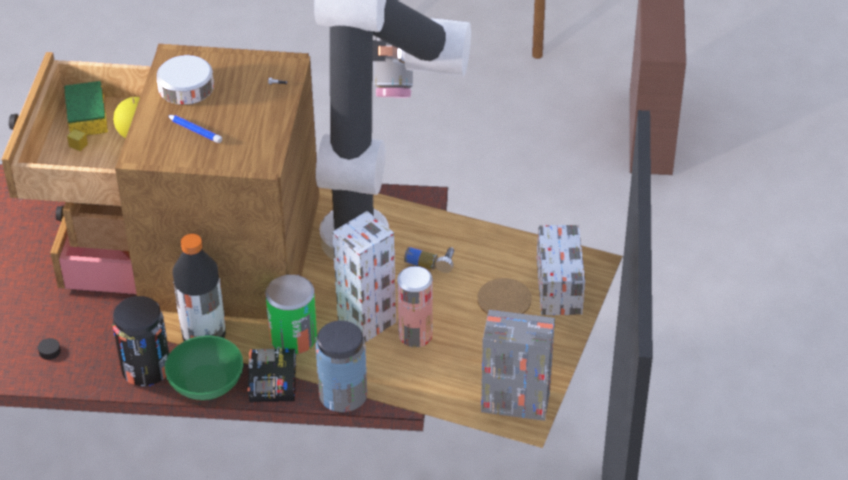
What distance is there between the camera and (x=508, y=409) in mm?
2691

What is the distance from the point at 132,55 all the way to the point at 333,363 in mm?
2111

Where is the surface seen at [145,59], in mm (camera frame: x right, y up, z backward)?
(-703, 456, -4531)

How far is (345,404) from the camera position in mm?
2691

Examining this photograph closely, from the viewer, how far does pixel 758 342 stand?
3.832 m

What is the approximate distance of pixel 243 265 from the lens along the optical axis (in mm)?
2766

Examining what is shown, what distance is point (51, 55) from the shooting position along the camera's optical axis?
2.866 m

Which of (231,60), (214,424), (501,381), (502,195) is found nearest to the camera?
(501,381)

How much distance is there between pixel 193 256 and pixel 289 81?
1.053 feet

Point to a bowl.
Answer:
(204, 367)

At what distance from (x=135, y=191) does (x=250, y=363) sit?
12.42 inches

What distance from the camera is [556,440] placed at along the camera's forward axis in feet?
11.960

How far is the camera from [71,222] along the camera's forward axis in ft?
9.087

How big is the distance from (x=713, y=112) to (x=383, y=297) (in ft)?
5.949

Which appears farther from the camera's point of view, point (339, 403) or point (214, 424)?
point (214, 424)

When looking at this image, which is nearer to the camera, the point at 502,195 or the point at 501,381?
the point at 501,381

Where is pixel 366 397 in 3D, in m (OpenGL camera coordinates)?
(-0.087, -0.239, -2.721)

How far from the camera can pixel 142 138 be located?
269.8 centimetres

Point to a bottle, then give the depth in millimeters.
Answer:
(198, 291), 2709 millimeters
